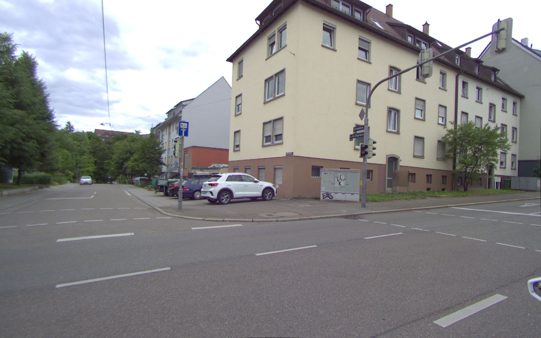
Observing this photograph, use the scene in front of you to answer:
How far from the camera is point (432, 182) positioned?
76.4 ft

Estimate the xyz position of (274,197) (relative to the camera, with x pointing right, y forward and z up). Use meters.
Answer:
(0.14, 16.14, -1.48)

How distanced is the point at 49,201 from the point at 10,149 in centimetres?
799

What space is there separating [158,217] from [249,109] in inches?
517

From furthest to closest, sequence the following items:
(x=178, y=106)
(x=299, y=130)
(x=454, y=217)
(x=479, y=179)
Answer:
(x=178, y=106), (x=479, y=179), (x=299, y=130), (x=454, y=217)

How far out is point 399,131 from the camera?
2091 centimetres

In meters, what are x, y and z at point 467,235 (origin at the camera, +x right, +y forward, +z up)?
(4.91, 6.98, -1.56)

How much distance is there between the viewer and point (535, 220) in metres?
9.30

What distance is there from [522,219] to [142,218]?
508 inches

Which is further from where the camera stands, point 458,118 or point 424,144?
point 458,118

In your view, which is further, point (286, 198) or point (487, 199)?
point (487, 199)

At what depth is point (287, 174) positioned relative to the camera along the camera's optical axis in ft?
53.1

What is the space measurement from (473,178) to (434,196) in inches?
546

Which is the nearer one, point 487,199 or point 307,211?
point 307,211

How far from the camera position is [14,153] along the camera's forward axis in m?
19.3

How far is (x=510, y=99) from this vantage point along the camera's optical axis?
31.2 metres

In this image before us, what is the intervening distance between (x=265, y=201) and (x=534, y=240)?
9.90m

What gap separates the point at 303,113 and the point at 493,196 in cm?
1375

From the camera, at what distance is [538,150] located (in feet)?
98.8

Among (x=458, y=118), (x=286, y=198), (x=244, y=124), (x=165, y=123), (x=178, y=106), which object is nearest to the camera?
(x=286, y=198)

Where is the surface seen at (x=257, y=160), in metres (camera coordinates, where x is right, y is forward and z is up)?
(-1.09, 19.64, 0.69)

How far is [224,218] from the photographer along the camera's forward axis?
9.24m

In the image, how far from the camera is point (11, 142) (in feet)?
62.6
